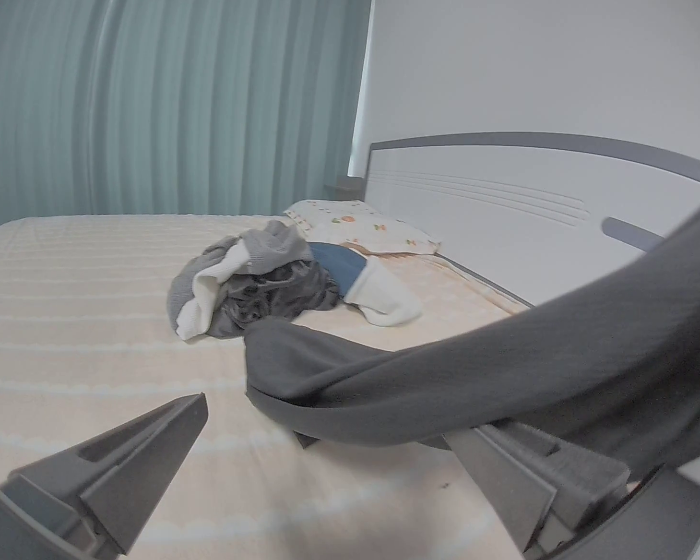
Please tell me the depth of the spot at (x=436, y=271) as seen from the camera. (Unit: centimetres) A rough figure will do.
The depth is 78 cm.
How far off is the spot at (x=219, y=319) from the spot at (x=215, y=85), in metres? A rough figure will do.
About 1.54 m, straight-line.
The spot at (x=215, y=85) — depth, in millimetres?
Close to 1084 mm.
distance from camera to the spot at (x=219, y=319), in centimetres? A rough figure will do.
That's 32 cm.
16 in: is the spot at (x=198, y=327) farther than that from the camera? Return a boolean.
false
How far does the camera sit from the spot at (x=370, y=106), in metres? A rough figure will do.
The camera is 1.33 m from the spot at (x=370, y=106).
